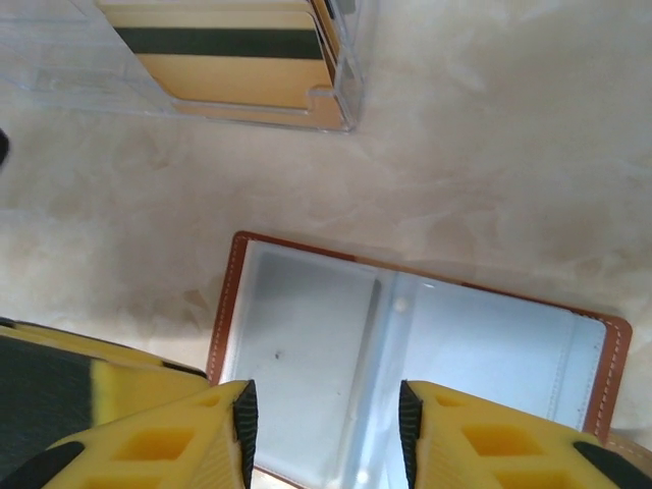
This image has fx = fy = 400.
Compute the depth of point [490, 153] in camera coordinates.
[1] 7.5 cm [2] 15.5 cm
[2] 15.5 cm

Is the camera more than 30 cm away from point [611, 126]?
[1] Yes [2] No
[2] No

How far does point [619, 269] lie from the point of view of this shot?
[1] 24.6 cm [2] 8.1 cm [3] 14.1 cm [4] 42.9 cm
[3] 14.1 cm

